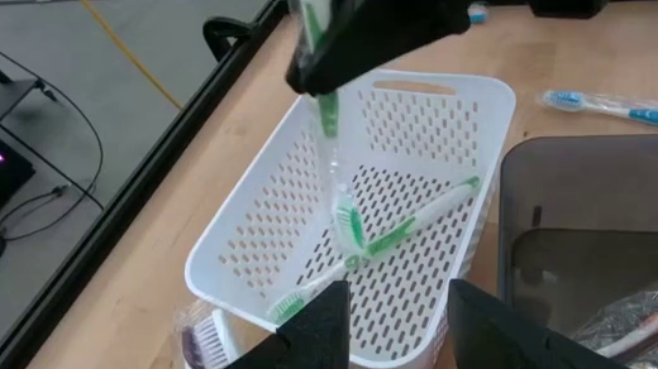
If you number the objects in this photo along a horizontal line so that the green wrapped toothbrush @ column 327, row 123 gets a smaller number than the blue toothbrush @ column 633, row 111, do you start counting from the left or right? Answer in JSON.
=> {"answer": "left"}
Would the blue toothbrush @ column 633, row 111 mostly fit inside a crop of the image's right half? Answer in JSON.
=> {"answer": "yes"}
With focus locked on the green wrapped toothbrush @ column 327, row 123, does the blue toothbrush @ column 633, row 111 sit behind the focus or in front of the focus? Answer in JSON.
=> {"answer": "behind the focus"}
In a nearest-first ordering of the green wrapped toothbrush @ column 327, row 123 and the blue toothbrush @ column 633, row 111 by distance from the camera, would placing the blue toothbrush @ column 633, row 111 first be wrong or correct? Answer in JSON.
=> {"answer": "wrong"}
